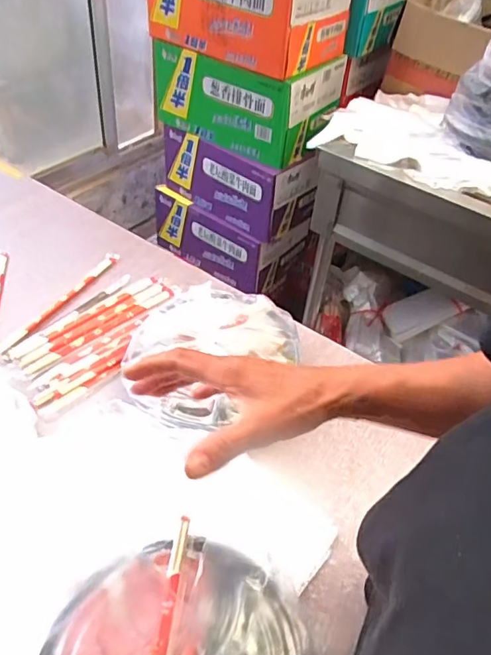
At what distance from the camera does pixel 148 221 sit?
190.8cm

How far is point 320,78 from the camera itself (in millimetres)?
1189

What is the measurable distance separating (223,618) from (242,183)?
1.10m

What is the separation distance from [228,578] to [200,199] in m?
1.19

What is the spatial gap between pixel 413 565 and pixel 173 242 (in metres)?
1.53

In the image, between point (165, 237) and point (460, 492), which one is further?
point (165, 237)

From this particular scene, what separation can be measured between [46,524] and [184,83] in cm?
113.8

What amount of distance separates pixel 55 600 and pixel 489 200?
101.1cm

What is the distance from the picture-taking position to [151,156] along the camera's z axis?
1.81 metres

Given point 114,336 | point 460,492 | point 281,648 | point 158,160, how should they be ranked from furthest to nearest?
point 158,160
point 114,336
point 281,648
point 460,492

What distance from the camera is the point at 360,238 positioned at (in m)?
1.23

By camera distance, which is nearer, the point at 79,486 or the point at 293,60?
the point at 79,486

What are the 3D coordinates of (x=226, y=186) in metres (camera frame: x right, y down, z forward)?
(-0.053, -0.391, 1.416)

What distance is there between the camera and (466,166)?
3.564ft

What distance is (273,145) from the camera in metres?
1.26

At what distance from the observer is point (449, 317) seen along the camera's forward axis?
1.55 m

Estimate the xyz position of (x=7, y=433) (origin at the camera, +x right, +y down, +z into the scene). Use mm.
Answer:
(-260, 115, 591)

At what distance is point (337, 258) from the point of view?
5.669 feet

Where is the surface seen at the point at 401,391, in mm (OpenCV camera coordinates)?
(114, 46, 376)

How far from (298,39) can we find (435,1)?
49.5 centimetres

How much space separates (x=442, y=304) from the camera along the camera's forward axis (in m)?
1.58

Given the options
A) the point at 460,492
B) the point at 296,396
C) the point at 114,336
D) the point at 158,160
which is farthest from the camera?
the point at 158,160
